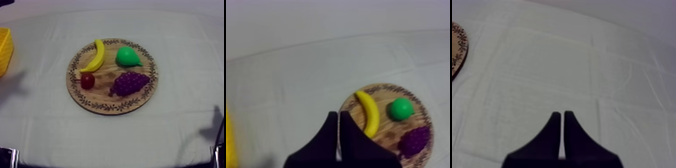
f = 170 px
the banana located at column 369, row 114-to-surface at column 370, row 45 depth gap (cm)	19.6
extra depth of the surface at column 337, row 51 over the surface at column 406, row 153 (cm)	19.0
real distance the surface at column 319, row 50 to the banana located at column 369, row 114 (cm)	30.4
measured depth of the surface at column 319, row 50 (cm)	63.9
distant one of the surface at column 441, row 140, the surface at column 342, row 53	surface at column 342, row 53
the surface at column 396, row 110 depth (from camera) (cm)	49.7
